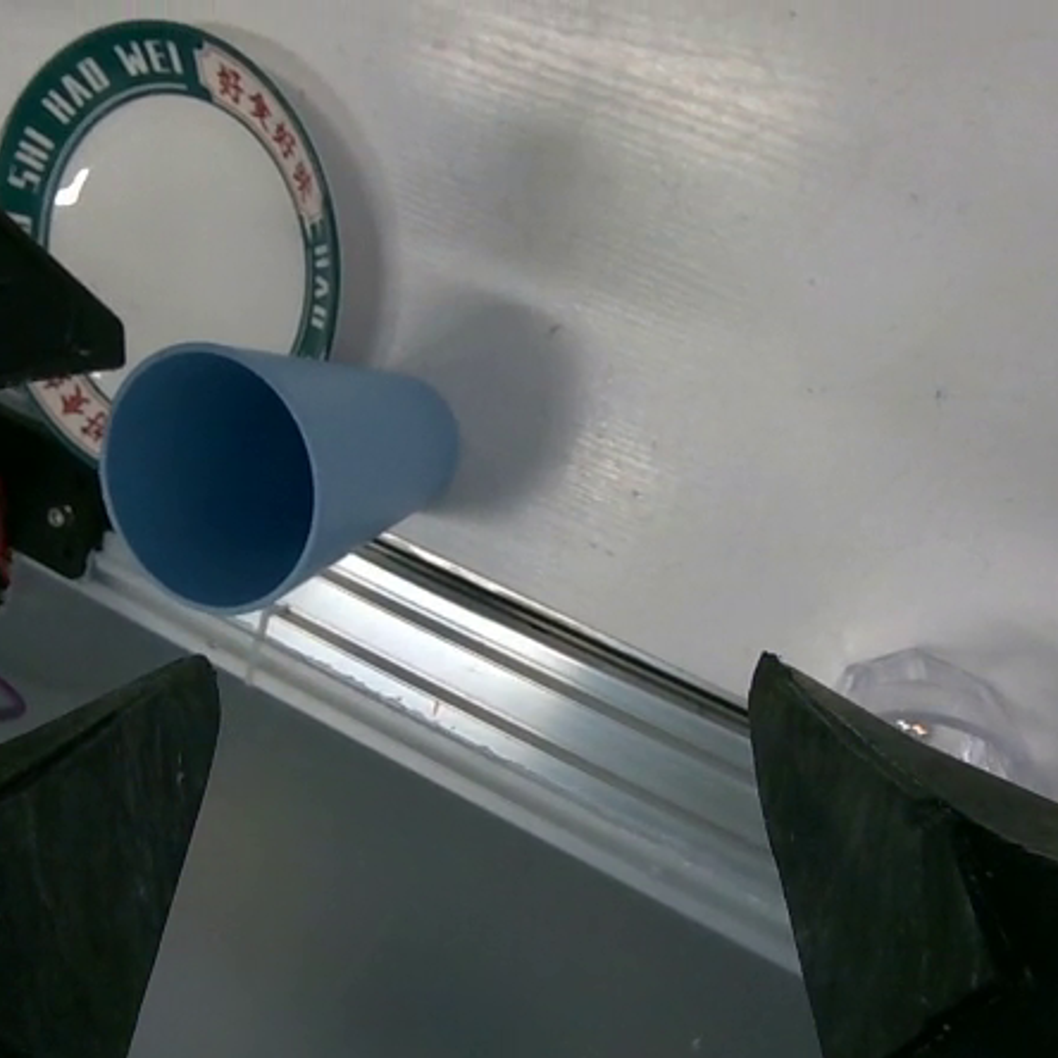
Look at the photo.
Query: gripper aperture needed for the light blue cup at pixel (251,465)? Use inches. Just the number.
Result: 4.5
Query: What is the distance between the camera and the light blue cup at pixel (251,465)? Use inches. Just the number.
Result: 14.2
